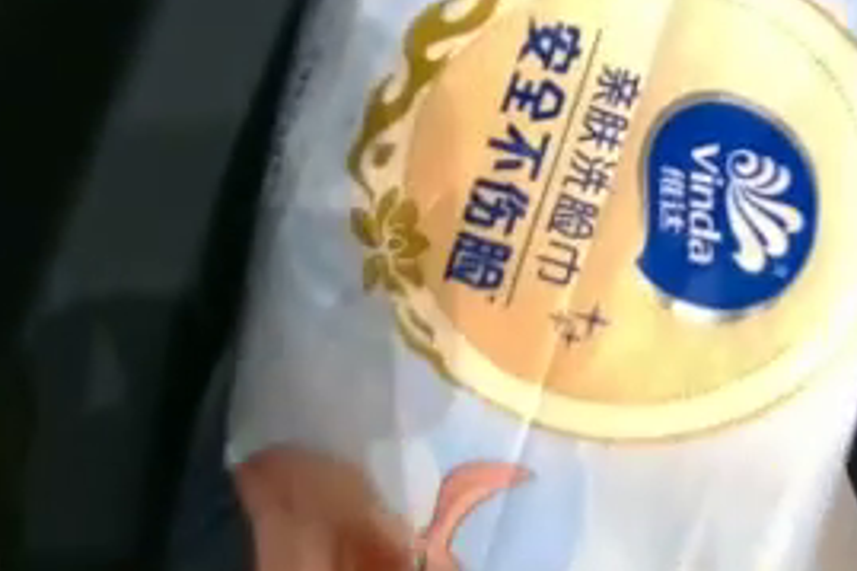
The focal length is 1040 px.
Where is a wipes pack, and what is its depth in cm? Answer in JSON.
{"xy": [641, 39], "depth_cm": 12.2}
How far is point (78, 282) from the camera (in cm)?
24.0
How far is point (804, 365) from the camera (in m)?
0.123
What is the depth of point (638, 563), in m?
0.122
